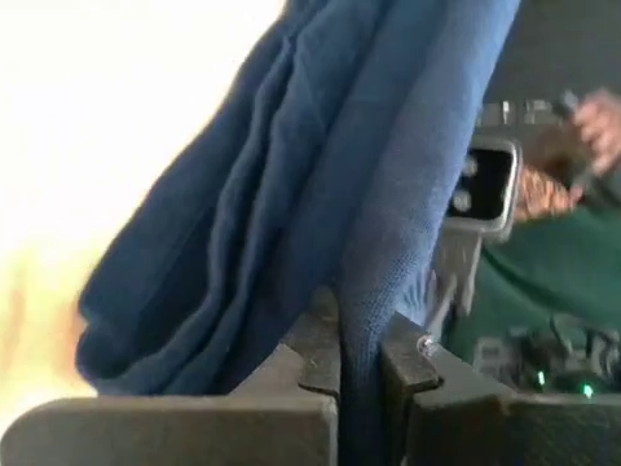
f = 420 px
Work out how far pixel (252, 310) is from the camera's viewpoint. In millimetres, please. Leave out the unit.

124

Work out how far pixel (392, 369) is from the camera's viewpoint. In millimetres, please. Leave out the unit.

64

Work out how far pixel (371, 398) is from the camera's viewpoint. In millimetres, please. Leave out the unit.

74

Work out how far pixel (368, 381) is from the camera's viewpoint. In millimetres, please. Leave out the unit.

75

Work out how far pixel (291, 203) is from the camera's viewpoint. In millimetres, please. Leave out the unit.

132

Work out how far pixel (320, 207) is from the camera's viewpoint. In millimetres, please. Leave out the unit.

121

